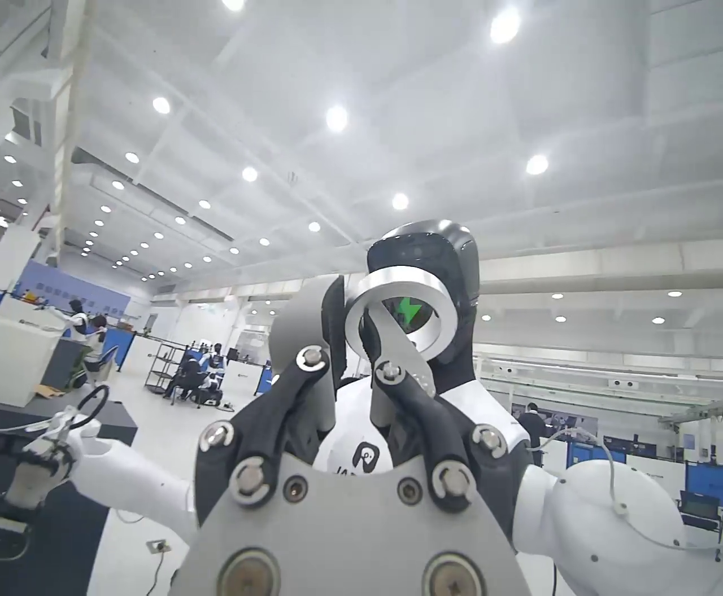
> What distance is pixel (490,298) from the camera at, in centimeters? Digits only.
531.0
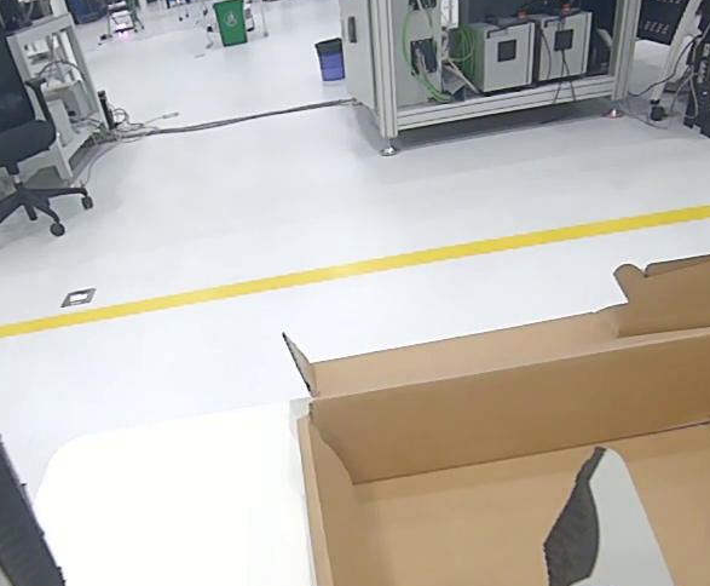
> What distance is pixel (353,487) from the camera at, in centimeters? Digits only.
38.3
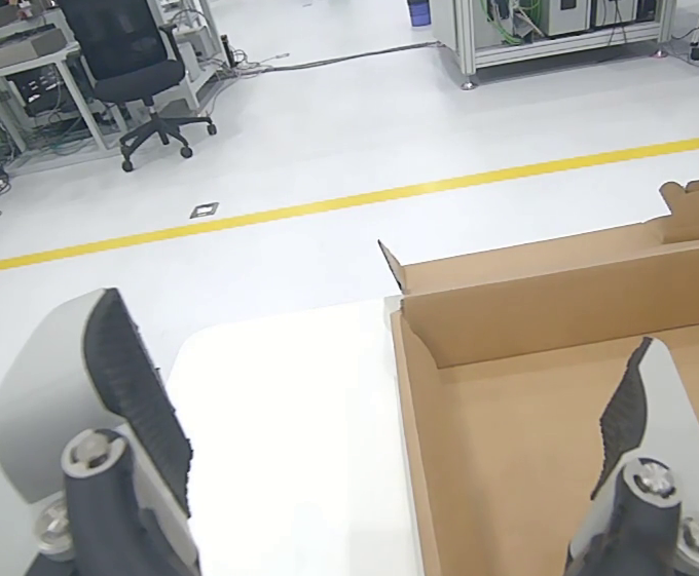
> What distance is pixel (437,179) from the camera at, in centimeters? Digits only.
215.9
